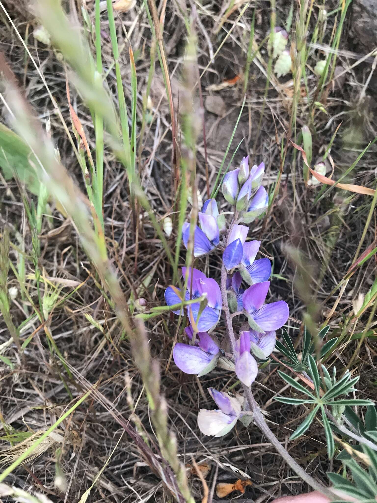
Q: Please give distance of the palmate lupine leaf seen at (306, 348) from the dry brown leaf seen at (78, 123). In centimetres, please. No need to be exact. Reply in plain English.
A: They're about 9 centimetres apart.
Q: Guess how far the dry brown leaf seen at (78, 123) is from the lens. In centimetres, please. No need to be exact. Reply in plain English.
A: The camera is 14 centimetres from the dry brown leaf seen at (78, 123).
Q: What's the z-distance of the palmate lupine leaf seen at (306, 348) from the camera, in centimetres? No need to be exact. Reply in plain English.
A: That's 14 centimetres.
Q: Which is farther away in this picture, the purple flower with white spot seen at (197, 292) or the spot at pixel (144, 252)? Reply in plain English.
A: Looks like the spot at pixel (144, 252).
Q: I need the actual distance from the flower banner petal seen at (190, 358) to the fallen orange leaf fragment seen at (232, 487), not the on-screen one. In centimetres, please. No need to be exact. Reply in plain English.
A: The distance is about 6 centimetres.
